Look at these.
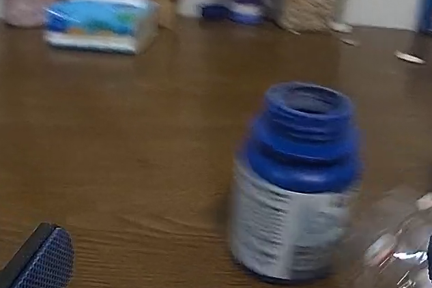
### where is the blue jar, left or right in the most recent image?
right

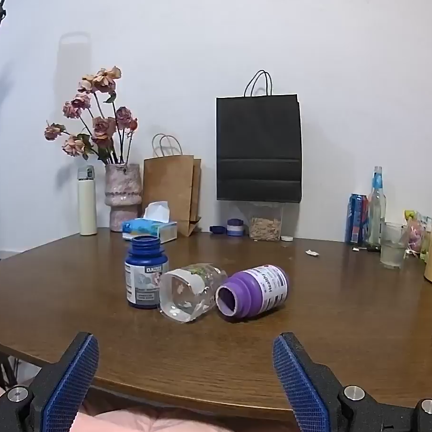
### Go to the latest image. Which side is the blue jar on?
left

